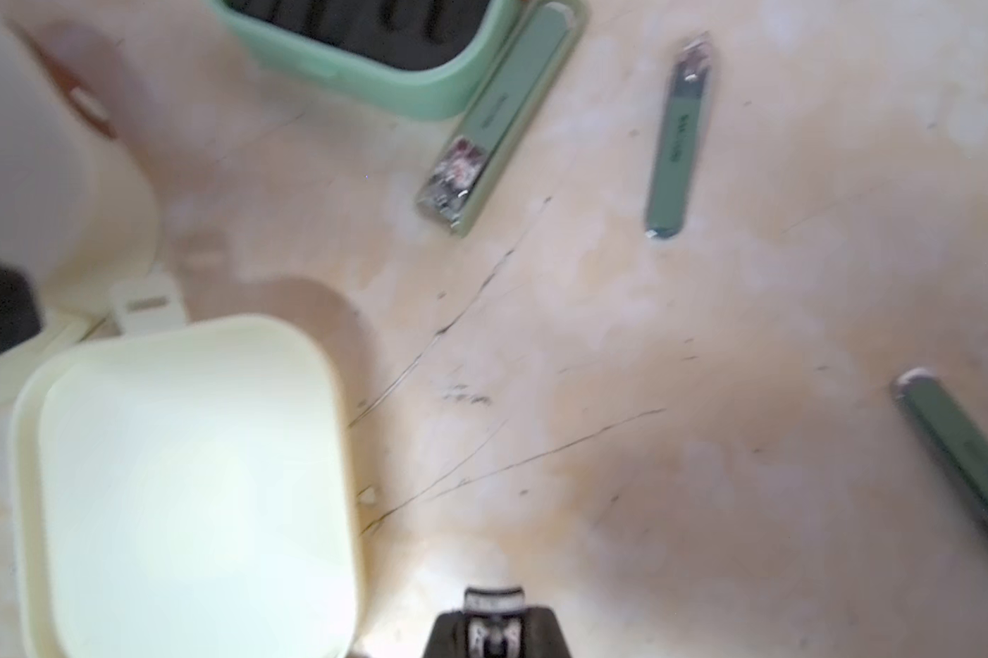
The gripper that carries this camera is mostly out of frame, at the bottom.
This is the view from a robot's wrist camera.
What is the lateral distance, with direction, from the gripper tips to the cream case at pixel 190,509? Left by 99 millimetres.
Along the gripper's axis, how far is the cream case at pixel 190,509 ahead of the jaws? 60 millimetres.
